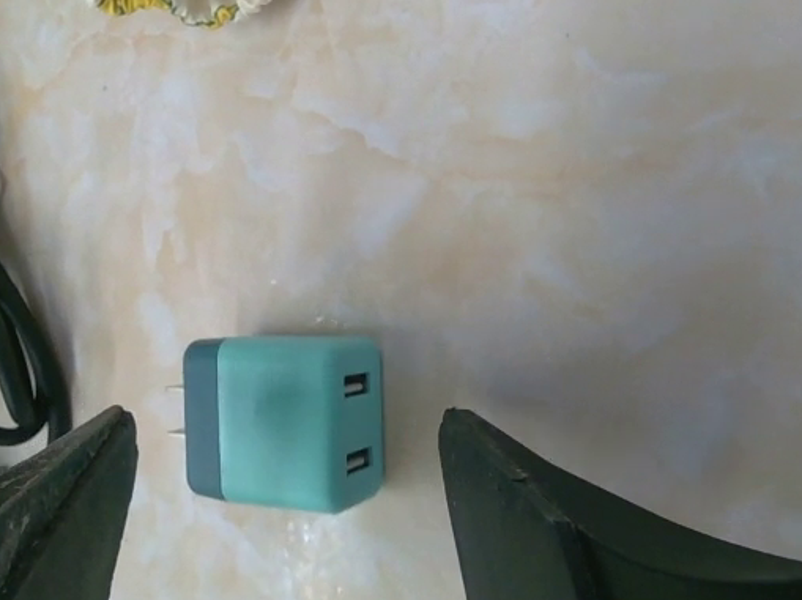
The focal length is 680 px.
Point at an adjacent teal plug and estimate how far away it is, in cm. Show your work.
Location: (284, 392)
Edges: (186, 425), (382, 425)
Span in pixels = 382 - 186 = 196 px
True span ≈ 4.9 cm
Distance from the camera = focal length × true span / span in pixels = 680 × 4.9 / 196 = 17.0 cm
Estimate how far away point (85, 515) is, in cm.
11.3
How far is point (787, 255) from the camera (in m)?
0.123
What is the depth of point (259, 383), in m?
0.162
